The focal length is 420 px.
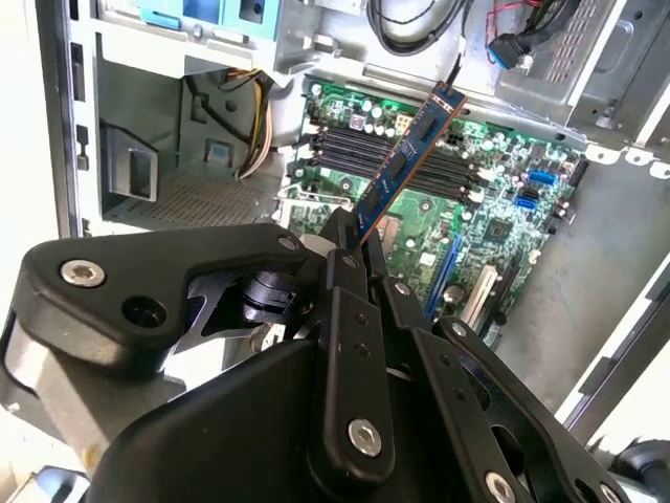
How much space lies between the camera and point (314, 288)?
0.381ft

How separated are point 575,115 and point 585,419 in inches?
9.44

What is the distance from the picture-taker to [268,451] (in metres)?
0.06

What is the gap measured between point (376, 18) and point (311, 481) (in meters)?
0.34

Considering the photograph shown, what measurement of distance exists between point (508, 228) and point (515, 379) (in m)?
0.30

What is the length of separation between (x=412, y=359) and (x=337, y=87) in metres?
0.29

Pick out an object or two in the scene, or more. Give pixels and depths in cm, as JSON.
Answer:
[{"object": "motherboard", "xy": [482, 216], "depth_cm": 37.7}, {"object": "ram", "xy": [411, 156], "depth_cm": 13.9}]

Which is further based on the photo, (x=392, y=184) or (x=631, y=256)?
(x=631, y=256)

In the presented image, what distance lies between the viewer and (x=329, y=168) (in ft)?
1.19

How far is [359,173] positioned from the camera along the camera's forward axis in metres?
0.36

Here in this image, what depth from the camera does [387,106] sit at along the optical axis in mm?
339

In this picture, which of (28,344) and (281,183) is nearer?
(28,344)

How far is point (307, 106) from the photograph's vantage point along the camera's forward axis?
0.34 m

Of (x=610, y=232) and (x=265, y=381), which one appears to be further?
(x=610, y=232)

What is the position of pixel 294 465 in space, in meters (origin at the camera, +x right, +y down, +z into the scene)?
(-0.006, 0.032, 0.062)

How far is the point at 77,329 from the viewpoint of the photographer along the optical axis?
6.3 centimetres

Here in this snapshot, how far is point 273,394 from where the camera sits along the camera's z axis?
0.234ft

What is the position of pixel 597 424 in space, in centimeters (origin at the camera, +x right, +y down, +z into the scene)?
(17.6, 11.6, 27.4)
